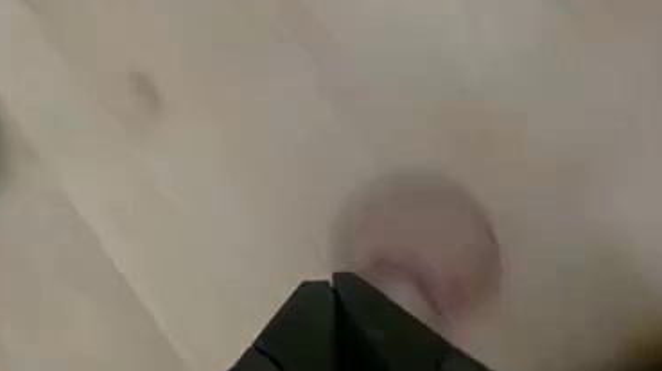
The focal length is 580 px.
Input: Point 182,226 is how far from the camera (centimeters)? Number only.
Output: 28.5
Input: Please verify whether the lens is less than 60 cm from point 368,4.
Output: yes
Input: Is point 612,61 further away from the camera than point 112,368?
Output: no
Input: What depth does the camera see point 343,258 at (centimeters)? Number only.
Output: 26.8
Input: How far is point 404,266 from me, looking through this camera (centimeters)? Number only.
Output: 26.3
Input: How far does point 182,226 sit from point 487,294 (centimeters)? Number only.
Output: 14.5
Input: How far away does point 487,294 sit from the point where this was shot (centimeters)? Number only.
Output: 25.6
